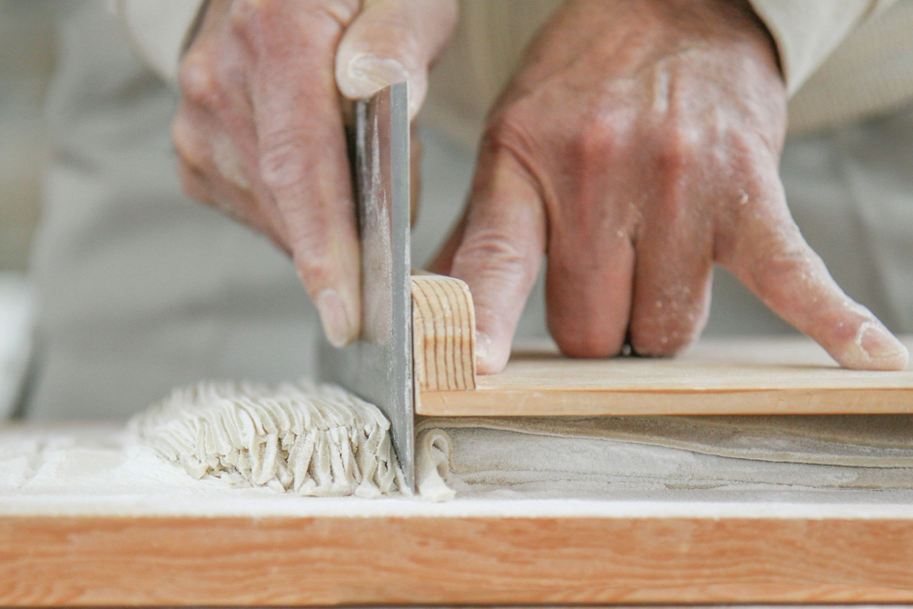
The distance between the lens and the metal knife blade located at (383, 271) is 0.351m.
